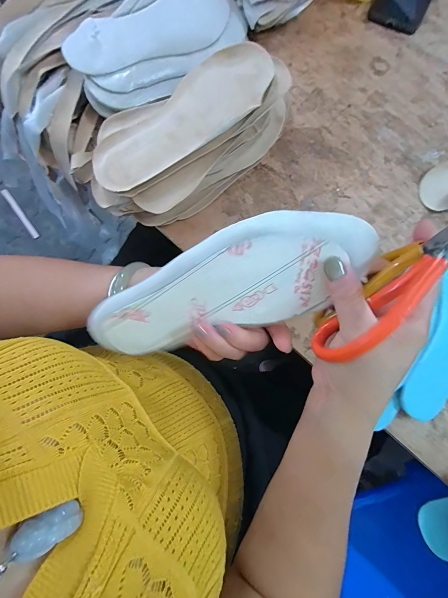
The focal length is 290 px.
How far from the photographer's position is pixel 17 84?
39.1 centimetres

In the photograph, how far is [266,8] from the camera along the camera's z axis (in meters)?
0.40

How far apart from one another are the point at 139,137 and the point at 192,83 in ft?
0.30

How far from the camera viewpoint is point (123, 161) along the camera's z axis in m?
0.33

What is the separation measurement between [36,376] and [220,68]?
1.231ft

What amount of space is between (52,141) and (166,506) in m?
0.46

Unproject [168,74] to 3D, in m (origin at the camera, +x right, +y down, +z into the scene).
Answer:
(-0.074, -0.297, 0.385)

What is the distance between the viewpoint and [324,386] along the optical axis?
23.0 cm

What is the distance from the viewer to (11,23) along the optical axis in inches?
15.16

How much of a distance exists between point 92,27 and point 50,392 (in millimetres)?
447

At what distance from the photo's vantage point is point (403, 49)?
428 millimetres

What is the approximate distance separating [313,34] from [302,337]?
1.507ft

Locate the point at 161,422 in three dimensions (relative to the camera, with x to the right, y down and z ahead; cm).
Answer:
(-6.2, 12.2, 28.7)

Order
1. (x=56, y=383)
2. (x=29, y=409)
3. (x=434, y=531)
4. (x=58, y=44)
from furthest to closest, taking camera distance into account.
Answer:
1. (x=58, y=44)
2. (x=434, y=531)
3. (x=56, y=383)
4. (x=29, y=409)

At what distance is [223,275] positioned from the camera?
0.23 m

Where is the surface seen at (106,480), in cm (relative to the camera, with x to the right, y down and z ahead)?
(-7.4, 11.4, 18.2)

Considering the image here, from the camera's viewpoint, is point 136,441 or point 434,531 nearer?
point 136,441

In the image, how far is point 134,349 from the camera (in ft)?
0.92

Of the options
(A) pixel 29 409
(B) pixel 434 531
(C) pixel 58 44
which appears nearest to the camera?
(A) pixel 29 409

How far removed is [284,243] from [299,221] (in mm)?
19

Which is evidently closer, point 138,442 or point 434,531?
point 138,442

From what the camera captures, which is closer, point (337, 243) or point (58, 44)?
point (337, 243)

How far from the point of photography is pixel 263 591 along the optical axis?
0.805 feet
